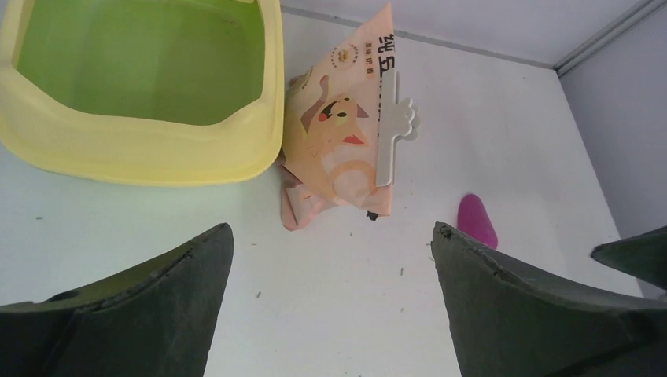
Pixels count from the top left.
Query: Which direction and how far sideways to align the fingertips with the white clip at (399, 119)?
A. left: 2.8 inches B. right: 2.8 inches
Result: B
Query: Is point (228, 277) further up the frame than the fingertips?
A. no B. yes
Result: A
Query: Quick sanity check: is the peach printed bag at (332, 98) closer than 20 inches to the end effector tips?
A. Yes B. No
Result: A
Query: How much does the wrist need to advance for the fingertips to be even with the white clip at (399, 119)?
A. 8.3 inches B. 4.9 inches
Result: A
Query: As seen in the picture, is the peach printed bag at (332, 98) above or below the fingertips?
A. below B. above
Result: B
